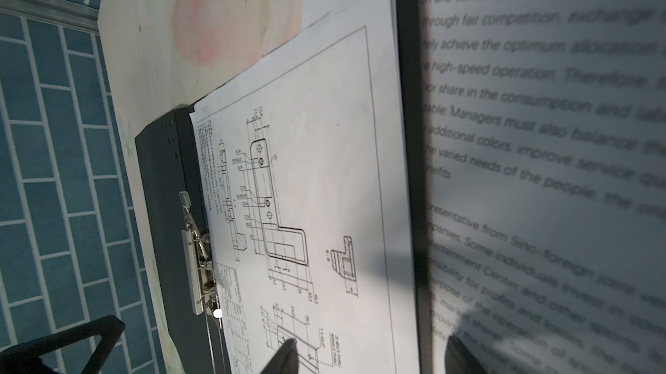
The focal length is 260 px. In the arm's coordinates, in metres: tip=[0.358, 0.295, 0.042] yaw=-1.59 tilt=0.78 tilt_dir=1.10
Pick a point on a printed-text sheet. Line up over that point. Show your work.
Printed-text sheet: pixel (569, 164)
Going straight down, the gripper lands at: (398, 321)
Gap right in the image ≈ 0.053 m
Gap up in the image ≈ 0.063 m
Image right, in the arm's axes = (cos(yaw), sin(yaw)) = (cos(-1.59), sin(-1.59)) = (-0.019, -1.000)
Image up, in the arm's axes = (-sin(yaw), cos(yaw)) = (1.000, -0.019)
Move = gap right × image right + gap up × image up = 0.053 × (-0.019, -1.000) + 0.063 × (1.000, -0.019) = (0.062, -0.054) m
Goal = tip + move = (0.358, 0.295) + (0.062, -0.054) = (0.420, 0.241) m
Length of the move = √(0.062² + (-0.054)²) = 0.082 m
Already lined up (within 0.02 m)? 0.082 ≥ 0.02, so no
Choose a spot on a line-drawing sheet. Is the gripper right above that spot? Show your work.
Line-drawing sheet: pixel (320, 183)
Going straight down, the gripper lands at: (398, 321)
Gap right in the image ≈ -0.046 m
Gap up in the image ≈ 0.053 m
Image right, in the arm's axes = (cos(yaw), sin(yaw)) = (cos(-1.59), sin(-1.59)) = (-0.019, -1.000)
Image up, in the arm's axes = (-sin(yaw), cos(yaw)) = (1.000, -0.019)
Move = gap right × image right + gap up × image up = -0.046 × (-0.019, -1.000) + 0.053 × (1.000, -0.019) = (0.054, 0.045) m
Goal = tip + move = (0.358, 0.295) + (0.054, 0.045) = (0.412, 0.340) m
Length of the move = √(0.054² + 0.045²) = 0.070 m
Lined up (within 0.02 m)? 0.070 ≥ 0.02, so no
